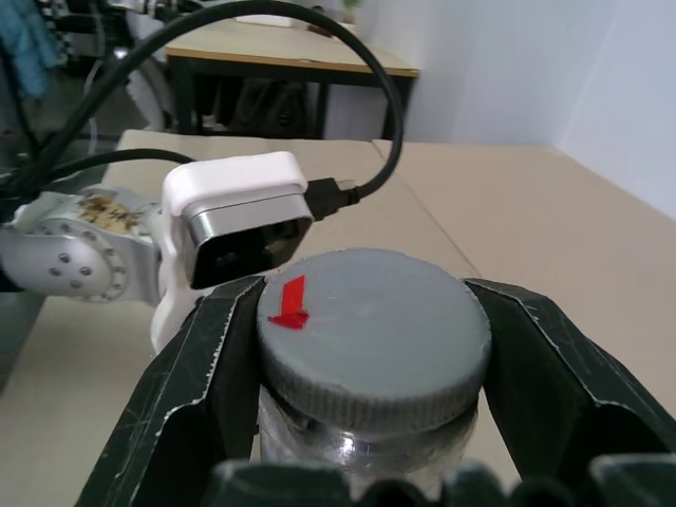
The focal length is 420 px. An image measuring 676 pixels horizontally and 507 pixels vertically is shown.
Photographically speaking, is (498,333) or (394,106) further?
(394,106)

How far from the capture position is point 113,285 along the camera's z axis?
22.3cm

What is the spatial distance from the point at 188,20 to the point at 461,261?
346 mm

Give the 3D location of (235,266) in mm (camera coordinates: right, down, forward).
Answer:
(-35, 5, 148)

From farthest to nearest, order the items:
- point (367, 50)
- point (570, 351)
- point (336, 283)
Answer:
point (367, 50) > point (336, 283) > point (570, 351)

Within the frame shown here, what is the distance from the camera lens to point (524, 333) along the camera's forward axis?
72 mm

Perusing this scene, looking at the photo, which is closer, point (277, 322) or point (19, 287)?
point (277, 322)

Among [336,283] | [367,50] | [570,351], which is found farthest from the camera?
[367,50]

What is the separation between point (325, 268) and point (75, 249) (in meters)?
0.172

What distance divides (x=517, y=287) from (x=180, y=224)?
0.100m

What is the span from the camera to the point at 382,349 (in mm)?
75

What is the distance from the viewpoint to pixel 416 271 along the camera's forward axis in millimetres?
94

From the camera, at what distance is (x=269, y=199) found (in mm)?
138

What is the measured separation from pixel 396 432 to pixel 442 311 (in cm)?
2.6

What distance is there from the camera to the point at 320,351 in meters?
0.074

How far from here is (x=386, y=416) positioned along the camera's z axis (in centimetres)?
6.8

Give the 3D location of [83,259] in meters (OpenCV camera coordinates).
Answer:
(-0.127, 0.003, 0.210)

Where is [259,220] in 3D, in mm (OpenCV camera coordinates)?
(-23, -10, 133)

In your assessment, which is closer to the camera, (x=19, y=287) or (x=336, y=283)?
(x=336, y=283)

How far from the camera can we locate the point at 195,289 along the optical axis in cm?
15.1

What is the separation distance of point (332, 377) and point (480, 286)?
41 millimetres

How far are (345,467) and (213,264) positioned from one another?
0.084 metres

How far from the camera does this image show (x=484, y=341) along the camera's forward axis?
7.8 centimetres
